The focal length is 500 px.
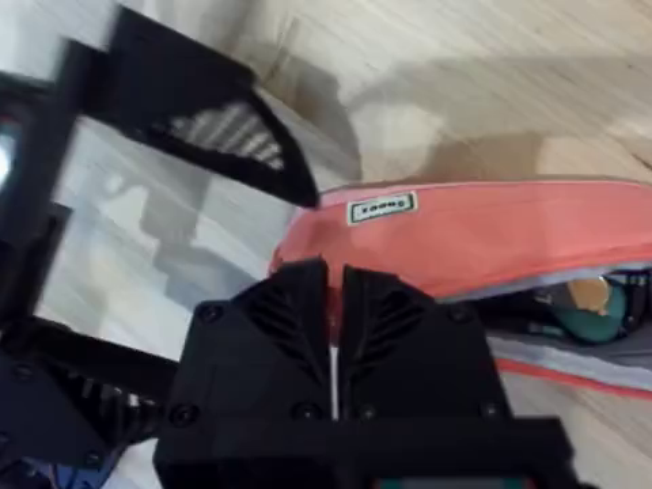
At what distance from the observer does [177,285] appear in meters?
0.352

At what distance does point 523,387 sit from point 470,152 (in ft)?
0.508

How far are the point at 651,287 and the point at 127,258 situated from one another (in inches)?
12.81

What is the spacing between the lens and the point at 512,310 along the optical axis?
272mm

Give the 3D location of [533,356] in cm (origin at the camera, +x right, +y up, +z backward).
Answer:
(9.9, -5.3, -23.6)

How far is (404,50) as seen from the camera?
283 millimetres

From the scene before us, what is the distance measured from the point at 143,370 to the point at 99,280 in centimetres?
17.0

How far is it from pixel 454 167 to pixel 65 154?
0.679ft

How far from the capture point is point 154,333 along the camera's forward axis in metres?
0.366

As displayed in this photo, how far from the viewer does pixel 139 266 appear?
355mm

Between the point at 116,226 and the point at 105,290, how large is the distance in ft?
0.166

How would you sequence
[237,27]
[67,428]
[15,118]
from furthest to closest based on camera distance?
[237,27] > [67,428] > [15,118]

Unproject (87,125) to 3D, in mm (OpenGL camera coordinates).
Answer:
(-160, 80, -335)

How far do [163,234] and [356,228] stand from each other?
167 millimetres

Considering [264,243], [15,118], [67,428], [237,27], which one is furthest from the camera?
[264,243]

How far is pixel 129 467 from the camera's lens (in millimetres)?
403

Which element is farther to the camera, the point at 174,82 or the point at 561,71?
the point at 561,71

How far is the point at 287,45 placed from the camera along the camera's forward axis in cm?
29.5

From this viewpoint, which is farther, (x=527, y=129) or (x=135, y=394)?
(x=527, y=129)

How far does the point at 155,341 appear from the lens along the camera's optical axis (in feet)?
1.207

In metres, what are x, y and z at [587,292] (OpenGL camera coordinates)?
(0.137, -0.025, -0.259)

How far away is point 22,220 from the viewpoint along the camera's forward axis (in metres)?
0.165
